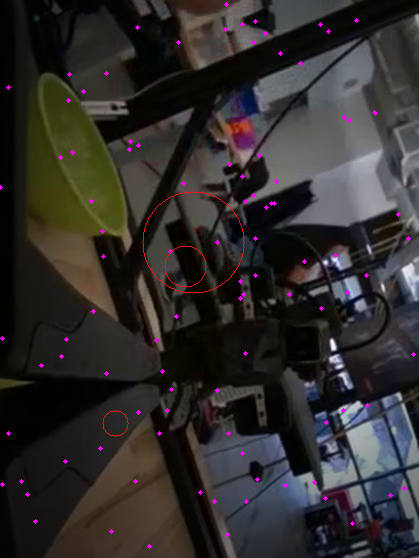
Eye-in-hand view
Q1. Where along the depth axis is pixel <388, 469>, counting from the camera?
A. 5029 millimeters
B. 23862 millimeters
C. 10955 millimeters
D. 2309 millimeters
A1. A. 5029 millimeters

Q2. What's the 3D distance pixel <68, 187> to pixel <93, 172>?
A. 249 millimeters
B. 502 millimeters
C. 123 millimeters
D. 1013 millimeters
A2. C. 123 millimeters

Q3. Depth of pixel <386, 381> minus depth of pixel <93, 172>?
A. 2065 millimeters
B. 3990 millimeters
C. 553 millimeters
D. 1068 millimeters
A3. C. 553 millimeters

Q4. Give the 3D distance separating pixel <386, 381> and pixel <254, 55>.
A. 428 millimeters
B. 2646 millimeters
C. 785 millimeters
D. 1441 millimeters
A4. C. 785 millimeters

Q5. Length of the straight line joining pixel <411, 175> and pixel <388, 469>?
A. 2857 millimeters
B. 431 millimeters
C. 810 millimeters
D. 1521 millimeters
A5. A. 2857 millimeters

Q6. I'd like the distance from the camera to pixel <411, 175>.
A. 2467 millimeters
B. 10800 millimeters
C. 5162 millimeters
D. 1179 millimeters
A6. C. 5162 millimeters

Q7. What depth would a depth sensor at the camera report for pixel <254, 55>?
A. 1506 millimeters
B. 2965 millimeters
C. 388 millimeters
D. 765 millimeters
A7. D. 765 millimeters

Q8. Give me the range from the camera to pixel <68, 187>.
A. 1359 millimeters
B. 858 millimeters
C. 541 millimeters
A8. C. 541 millimeters

